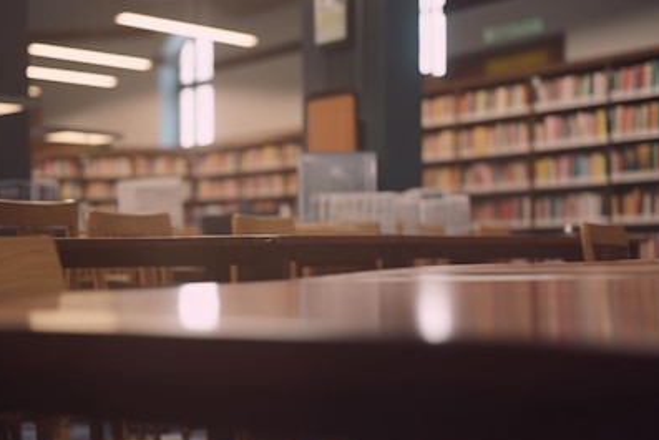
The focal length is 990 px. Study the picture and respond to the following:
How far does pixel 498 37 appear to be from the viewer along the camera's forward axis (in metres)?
9.72

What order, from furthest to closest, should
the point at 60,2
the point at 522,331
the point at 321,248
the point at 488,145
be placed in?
the point at 60,2, the point at 488,145, the point at 321,248, the point at 522,331

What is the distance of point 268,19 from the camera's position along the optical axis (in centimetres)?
1249

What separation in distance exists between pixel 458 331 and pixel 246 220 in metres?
2.83

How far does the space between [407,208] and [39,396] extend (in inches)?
165

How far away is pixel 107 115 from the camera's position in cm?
1434

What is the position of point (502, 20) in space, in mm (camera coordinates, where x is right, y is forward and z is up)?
(1676, 9705, 1932)

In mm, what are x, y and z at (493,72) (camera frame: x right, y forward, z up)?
(1607, 9759, 1443)

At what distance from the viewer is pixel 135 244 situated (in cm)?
256

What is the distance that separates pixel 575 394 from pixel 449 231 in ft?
14.2

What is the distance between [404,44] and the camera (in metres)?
6.38

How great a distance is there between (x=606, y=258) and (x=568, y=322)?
10.5ft

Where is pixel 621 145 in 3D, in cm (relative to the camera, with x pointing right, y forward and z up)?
(226, 771, 58)

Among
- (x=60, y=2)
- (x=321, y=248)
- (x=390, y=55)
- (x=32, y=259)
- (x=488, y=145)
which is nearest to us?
(x=32, y=259)

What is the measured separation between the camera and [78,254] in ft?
8.28

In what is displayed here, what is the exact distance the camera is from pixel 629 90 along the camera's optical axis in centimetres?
761

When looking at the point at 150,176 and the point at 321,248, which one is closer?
the point at 321,248

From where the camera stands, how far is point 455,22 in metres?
10.2

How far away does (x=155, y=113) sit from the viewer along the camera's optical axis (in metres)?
14.0

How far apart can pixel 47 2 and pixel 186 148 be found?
8.29 ft

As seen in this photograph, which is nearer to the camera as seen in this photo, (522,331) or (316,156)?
(522,331)

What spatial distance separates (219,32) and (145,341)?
31.7 ft
